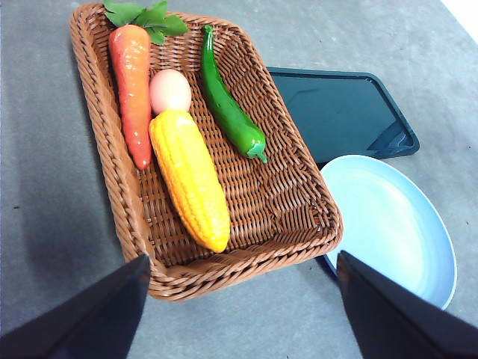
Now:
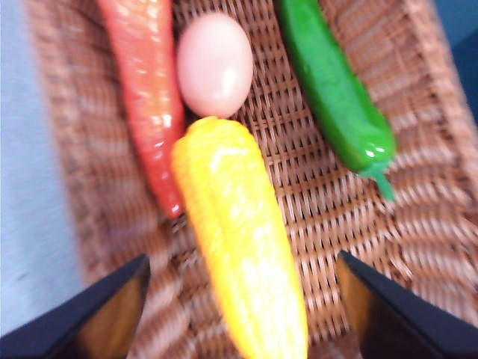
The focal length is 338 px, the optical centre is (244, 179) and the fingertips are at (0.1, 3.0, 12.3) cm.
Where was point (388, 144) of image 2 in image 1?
[261, 137]
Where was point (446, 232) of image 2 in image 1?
[294, 183]
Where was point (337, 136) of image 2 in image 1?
[237, 135]
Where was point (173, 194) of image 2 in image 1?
[143, 154]
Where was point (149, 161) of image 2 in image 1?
[132, 133]
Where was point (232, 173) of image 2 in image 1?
[187, 132]
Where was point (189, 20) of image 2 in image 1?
[156, 72]
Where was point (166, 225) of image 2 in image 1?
[135, 178]
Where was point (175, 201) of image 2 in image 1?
[144, 158]
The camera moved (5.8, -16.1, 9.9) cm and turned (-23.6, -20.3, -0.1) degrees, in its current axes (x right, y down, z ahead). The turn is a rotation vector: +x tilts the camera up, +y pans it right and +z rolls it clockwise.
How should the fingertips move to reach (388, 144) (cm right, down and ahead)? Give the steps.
In image 1: (261, 137)
Lens distortion: small
With the camera's turn undone = (261, 137) rotated by (23.6, 20.3, 0.1) degrees = (405, -36)
Disparity in y = -36 - 144 = -180 px
Pixels from centre = -36 - 179 = -215 px
Depth = (focal length × move down - pixels from centre × move ahead) / disparity = (338 × (-16.1) - (-215) × 9.9) / (-180) = (-5441.8 - (-2128.5)) / (-180) = -3313.3 / (-180) = 18.4 cm
Right of the camera = (x - centre x) × depth / focal length = (388 - 244) × 18.4 / 338 = 7.8 cm
Down from the camera = (y - centre y) × depth / focal length = (144 - 179) × 18.4 / 338 = -1.9 cm
Offset = (right, down, depth) - fingertips = (7.8, -1.9, 18.4) - (0.1, 3.0, 12.3) = (7.7, -4.9, 6.1) cm
Between the fingers? no
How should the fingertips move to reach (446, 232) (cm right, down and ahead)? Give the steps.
In image 1: (294, 183)
Lens distortion: small
With the camera's turn undone = (294, 183) rotated by (23.6, 20.3, 0.1) degrees = (443, 25)
Disparity in y = 25 - 232 = -207 px
Pixels from centre = 25 - 179 = -154 px
Depth = (focal length × move down - pixels from centre × move ahead) / disparity = (338 × (-16.1) - (-154) × 9.9) / (-207) = (-5441.8 - (-1524.6)) / (-207) = -3917.2 / (-207) = 18.9 cm
Right of the camera = (x - centre x) × depth / focal length = (446 - 244) × 18.9 / 338 = 11.3 cm
Down from the camera = (y - centre y) × depth / focal length = (232 - 179) × 18.9 / 338 = 3.0 cm
Offset = (right, down, depth) - fingertips = (11.3, 3.0, 18.9) - (0.1, 3.0, 12.3) = (11.2, 0.0, 6.6) cm
Between the fingers? no
